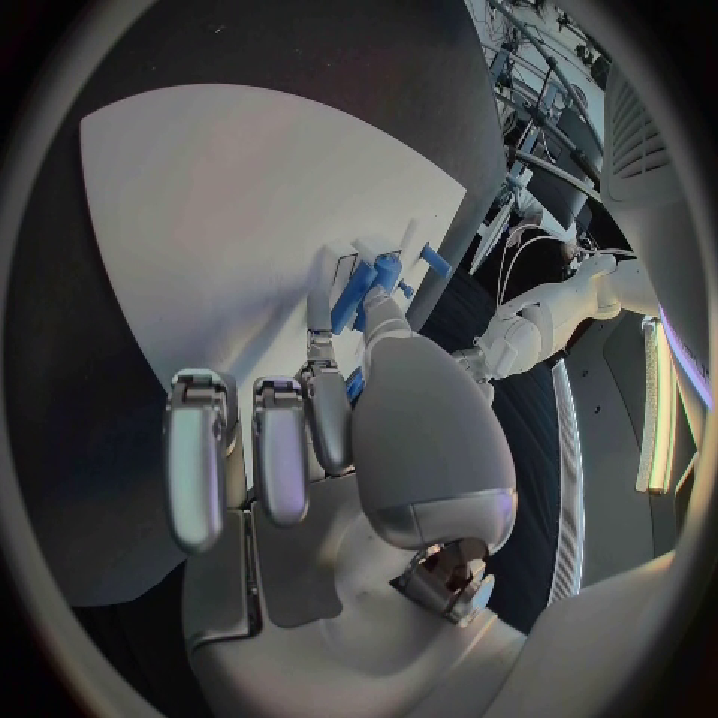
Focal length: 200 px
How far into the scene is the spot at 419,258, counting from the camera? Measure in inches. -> 10.4 inches
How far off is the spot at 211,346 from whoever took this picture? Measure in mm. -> 97 millimeters
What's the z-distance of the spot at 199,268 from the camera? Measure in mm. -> 70 millimeters
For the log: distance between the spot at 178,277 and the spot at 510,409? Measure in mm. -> 1676 millimeters
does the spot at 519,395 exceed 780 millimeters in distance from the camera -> Yes
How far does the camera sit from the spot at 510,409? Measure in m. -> 1.177 meters
